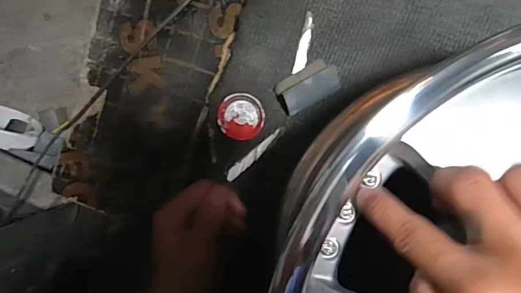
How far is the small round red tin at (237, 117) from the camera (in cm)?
39.2
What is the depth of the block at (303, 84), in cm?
38.0
